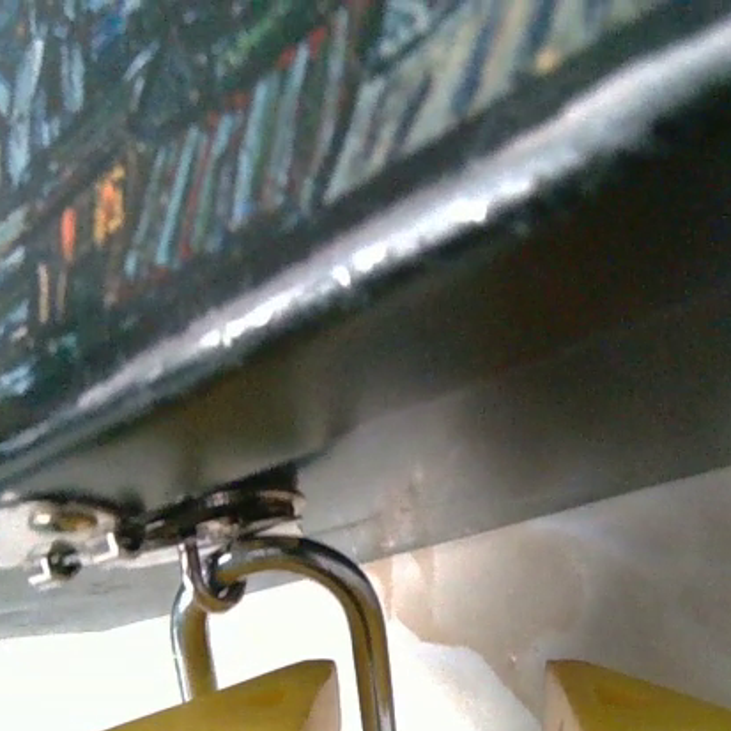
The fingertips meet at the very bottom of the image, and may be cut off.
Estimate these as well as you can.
the padlock at column 372, row 684 horizontal offset from tool tip ... 0.9 cm left
gripper line-up move for the clasp at column 209, row 515 ... 2.3 cm left, 3.6 cm up
measured depth of the clasp at column 209, row 515 ... 6.8 cm
